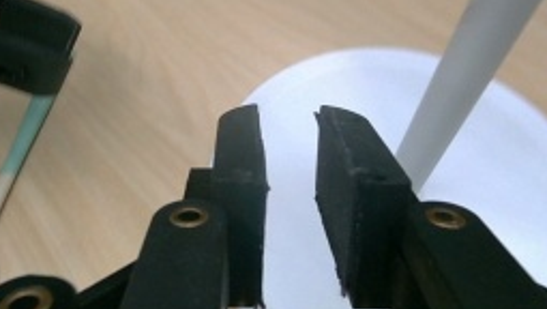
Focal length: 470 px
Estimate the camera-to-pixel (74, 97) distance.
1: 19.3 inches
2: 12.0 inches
2
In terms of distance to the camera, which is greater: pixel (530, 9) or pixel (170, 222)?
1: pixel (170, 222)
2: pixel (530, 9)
2
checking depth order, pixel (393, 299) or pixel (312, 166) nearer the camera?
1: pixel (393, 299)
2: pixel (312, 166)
1
